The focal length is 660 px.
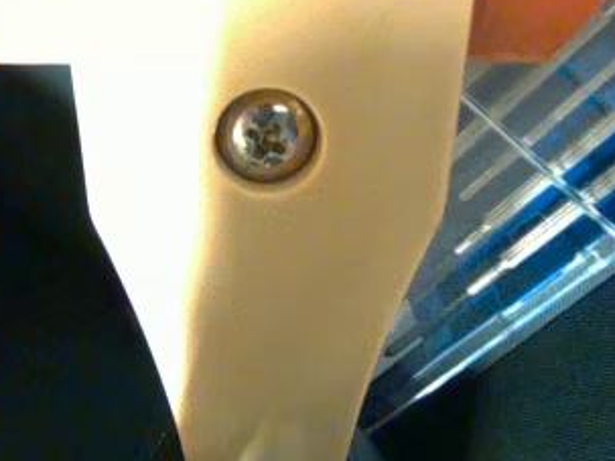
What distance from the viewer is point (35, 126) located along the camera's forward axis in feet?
0.48

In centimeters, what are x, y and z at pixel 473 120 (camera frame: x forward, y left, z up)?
(13.9, -3.4, 2.3)

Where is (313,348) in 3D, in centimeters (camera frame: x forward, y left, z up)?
(6.8, 0.0, -1.2)

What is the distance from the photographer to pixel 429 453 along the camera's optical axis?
175 mm

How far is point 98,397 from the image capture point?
144mm

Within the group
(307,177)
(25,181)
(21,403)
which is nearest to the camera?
(307,177)

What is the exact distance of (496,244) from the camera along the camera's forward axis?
0.514 ft

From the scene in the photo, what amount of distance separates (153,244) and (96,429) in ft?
0.30

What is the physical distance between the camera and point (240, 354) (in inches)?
2.66

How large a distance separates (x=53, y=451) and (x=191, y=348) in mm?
79

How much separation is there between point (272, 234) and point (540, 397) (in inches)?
4.78

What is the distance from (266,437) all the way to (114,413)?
0.274 ft

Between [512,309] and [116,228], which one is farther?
[512,309]

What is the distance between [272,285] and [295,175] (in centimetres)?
1.1

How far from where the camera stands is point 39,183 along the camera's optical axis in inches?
5.99

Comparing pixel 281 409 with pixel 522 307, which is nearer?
pixel 281 409

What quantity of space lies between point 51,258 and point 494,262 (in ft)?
0.35

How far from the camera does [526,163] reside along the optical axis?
0.476 feet

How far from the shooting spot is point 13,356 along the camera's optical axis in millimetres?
134

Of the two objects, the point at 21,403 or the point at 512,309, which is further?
the point at 512,309

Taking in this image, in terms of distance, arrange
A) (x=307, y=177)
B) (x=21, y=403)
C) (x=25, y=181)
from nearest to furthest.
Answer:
(x=307, y=177), (x=21, y=403), (x=25, y=181)

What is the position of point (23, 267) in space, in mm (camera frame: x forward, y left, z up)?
(151, 68, -9)

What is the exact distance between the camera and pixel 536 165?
0.14 m
